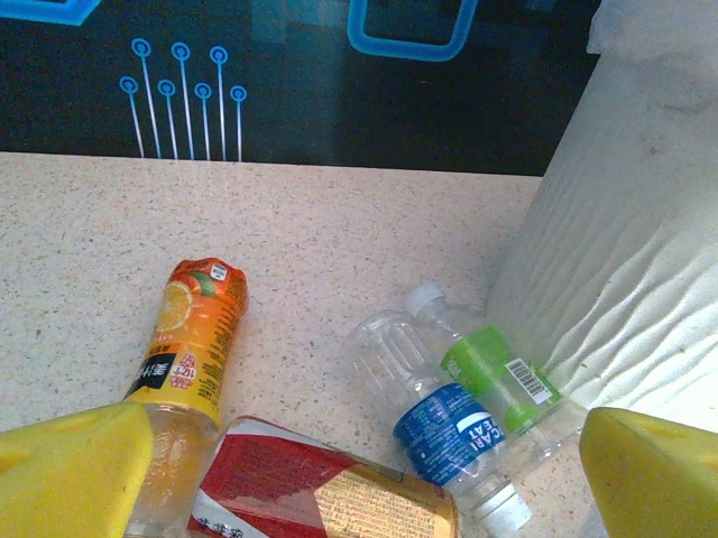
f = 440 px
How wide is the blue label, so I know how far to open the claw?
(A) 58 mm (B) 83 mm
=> (A) 58 mm
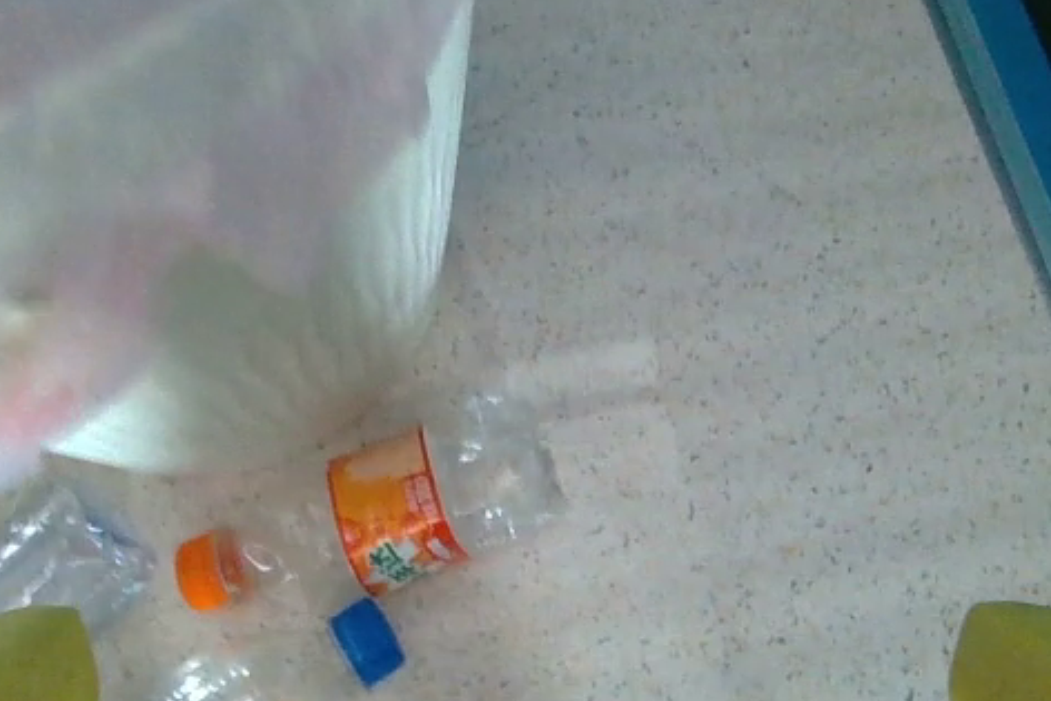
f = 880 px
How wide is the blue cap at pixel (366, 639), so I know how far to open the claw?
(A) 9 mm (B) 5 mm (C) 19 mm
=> (C) 19 mm
